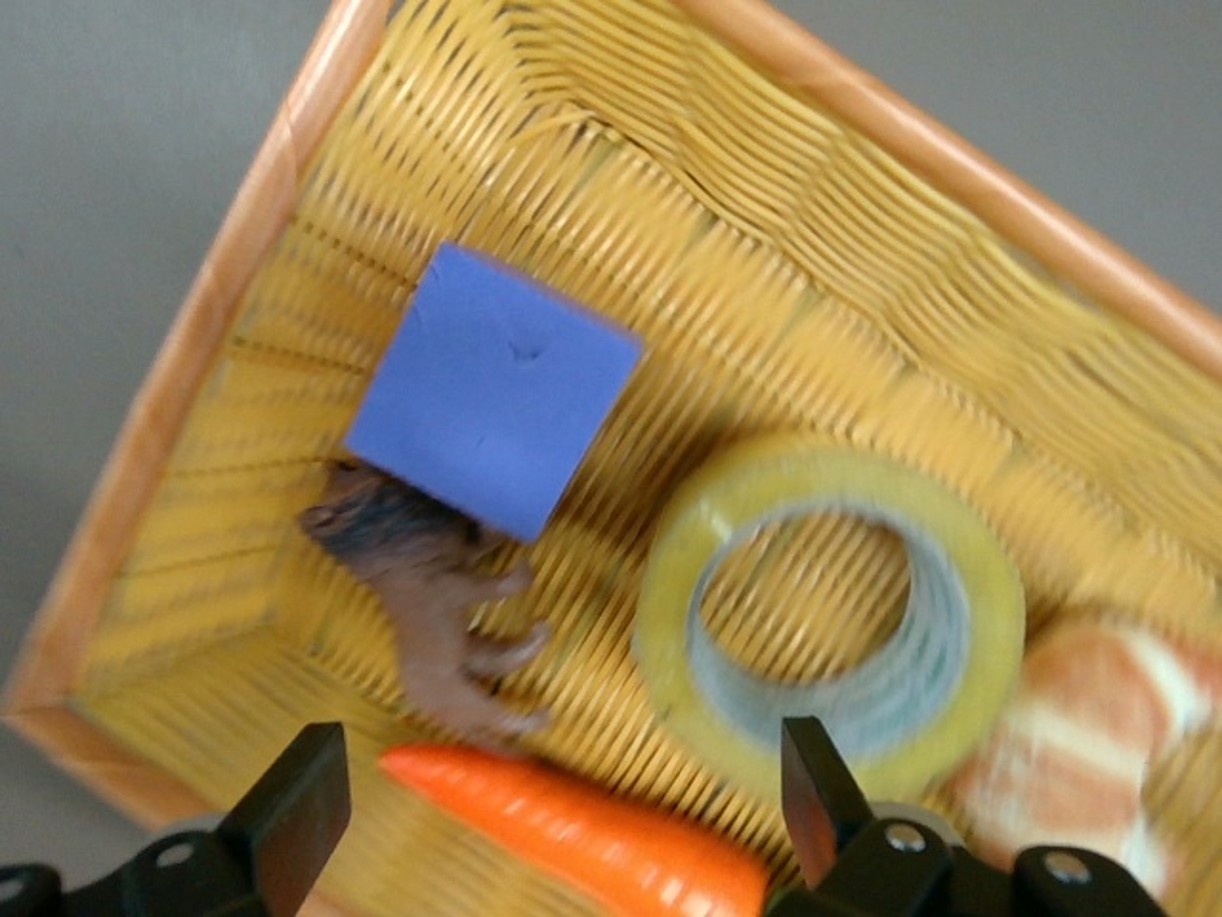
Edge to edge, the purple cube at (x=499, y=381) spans 0.058 m.
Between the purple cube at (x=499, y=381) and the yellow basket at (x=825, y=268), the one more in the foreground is the purple cube.
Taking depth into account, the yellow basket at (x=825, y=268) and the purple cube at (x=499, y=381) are 0.109 m apart.
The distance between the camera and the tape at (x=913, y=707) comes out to 0.226 m.
